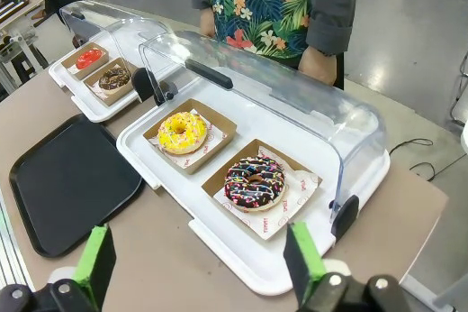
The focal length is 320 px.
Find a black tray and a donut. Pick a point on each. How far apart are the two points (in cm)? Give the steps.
Black tray: at (73, 180), depth ≈ 65.3 cm
Donut: at (255, 178), depth ≈ 47.6 cm
Gap in the image plane ≈ 34.4 cm
Depth gap = 65.3 - 47.6 = 17.7 cm
Distance = √(gap in the image plane² + depth gap²) = √(34.4² + 17.7²) = 38.7 cm
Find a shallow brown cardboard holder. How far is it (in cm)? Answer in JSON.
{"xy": [215, 117], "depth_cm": 61.8}
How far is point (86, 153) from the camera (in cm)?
69.9
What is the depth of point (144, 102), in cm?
75.6
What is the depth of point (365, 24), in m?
2.15
